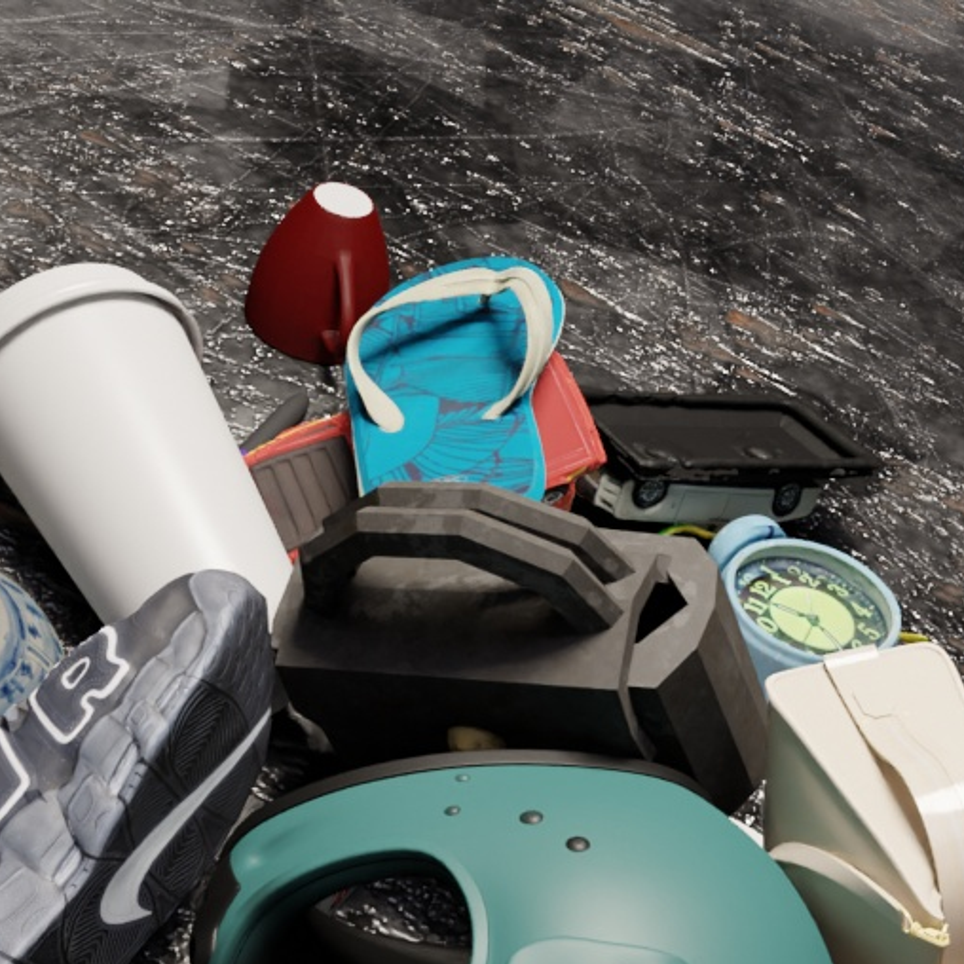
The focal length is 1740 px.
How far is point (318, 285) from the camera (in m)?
1.006
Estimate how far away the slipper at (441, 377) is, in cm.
87.7
